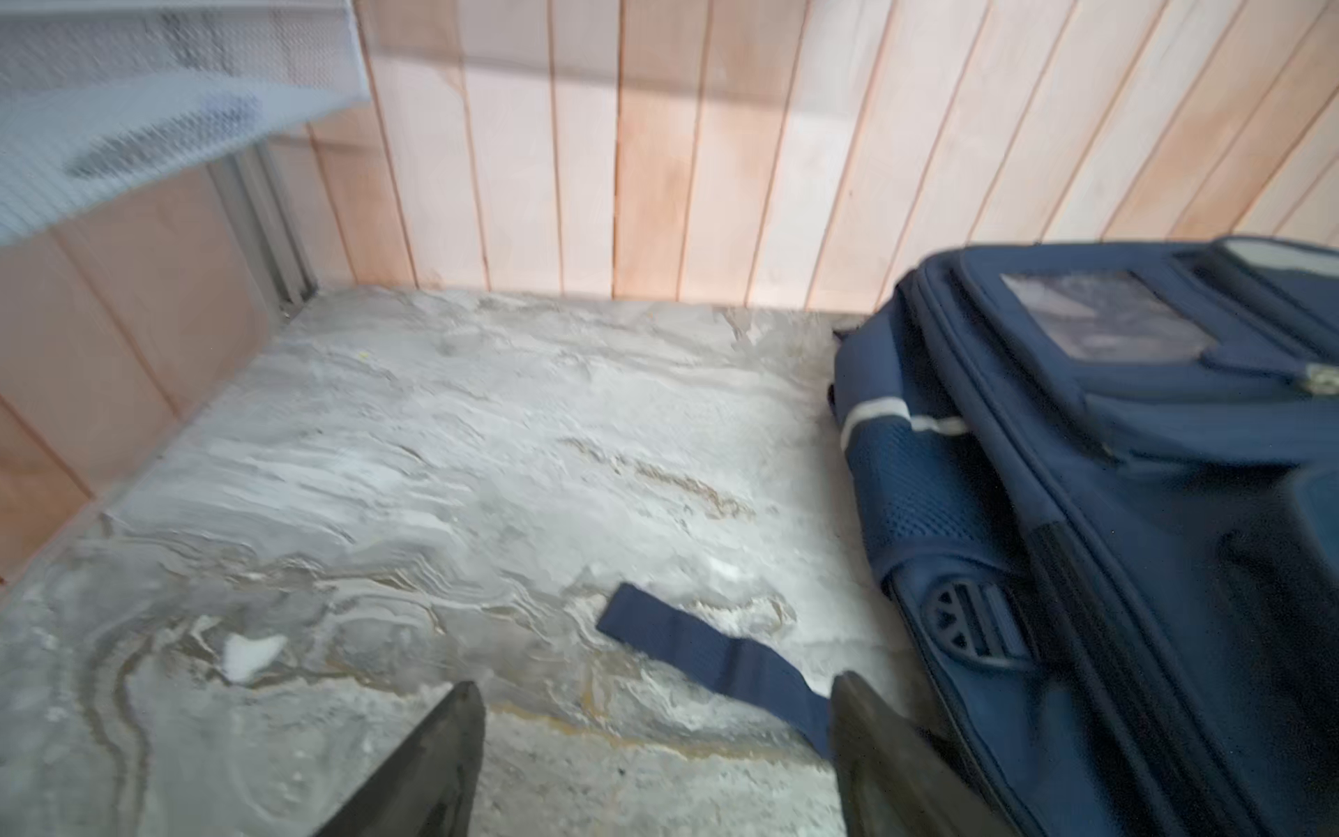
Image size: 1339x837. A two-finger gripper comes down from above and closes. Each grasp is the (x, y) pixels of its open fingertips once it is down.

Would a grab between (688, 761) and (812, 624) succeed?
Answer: Yes

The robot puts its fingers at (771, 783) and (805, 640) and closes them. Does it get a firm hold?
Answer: Yes

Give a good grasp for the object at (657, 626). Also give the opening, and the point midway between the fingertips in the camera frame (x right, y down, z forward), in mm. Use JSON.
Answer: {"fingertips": [[709, 762], [750, 602]], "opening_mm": 65, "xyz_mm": [32, 94, 194]}

